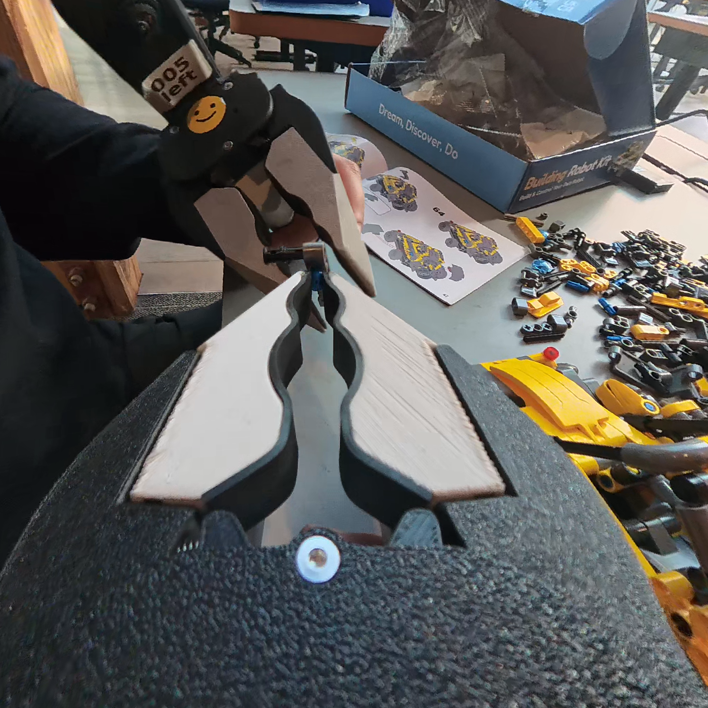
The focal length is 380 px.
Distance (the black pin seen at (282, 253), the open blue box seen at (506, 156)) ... 12.2 inches
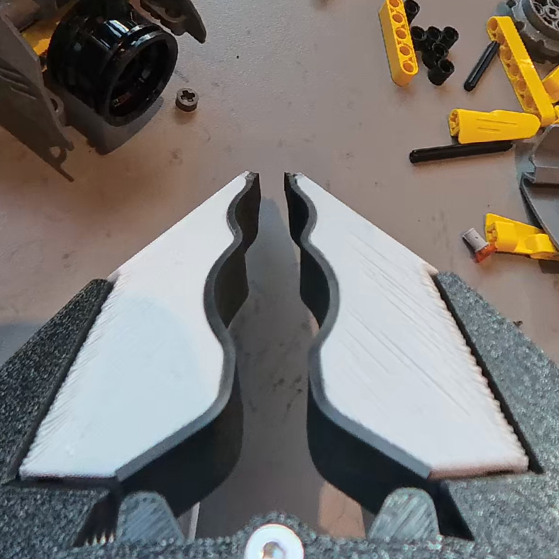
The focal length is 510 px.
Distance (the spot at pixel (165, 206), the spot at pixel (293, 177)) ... 1.7 inches
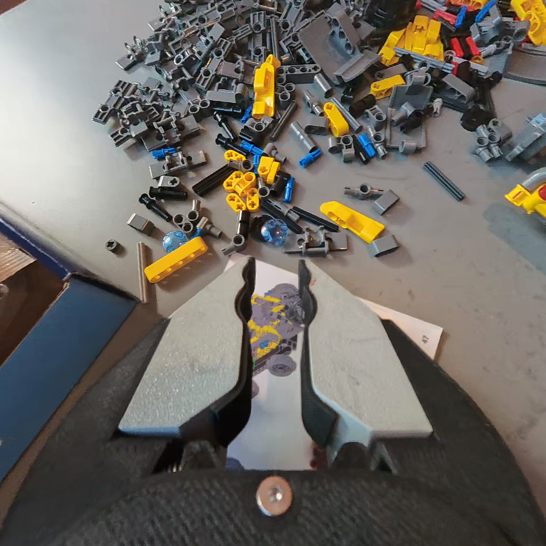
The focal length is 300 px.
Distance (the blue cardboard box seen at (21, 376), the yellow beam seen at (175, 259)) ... 3.5 inches
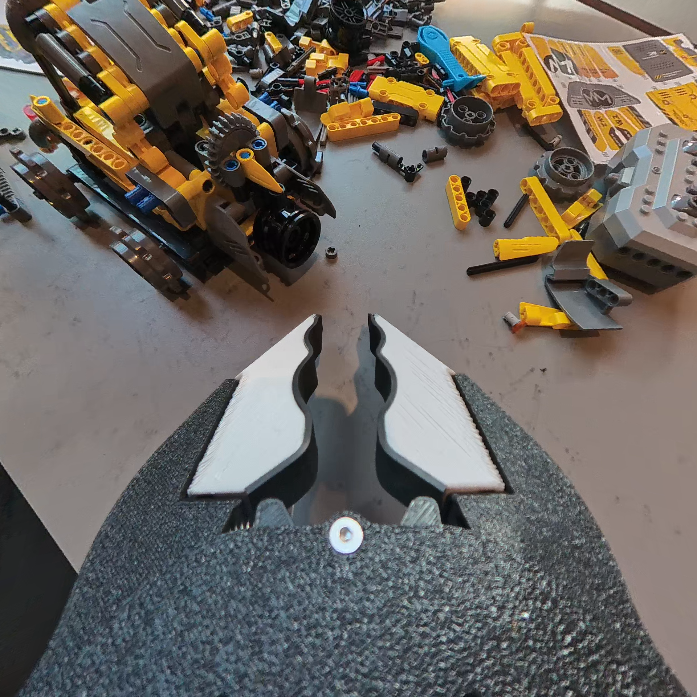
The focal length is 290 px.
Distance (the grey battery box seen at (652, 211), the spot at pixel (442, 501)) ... 8.2 inches
